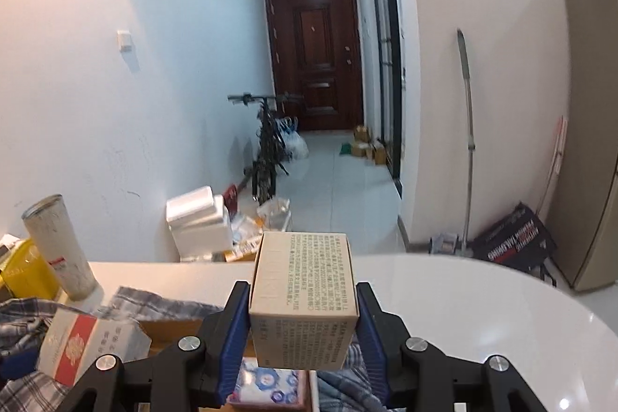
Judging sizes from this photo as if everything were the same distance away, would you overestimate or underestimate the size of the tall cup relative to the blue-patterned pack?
underestimate
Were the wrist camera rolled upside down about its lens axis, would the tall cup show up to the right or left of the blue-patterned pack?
right
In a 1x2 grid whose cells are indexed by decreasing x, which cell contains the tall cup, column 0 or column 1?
column 1
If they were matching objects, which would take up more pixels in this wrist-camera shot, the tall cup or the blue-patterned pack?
the blue-patterned pack
